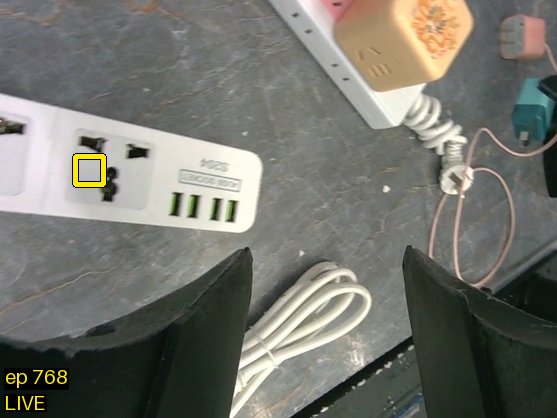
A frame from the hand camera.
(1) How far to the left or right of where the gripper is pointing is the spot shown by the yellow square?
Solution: Left 11.2 cm
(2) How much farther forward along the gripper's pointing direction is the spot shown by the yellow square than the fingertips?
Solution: Roughly 4.5 cm
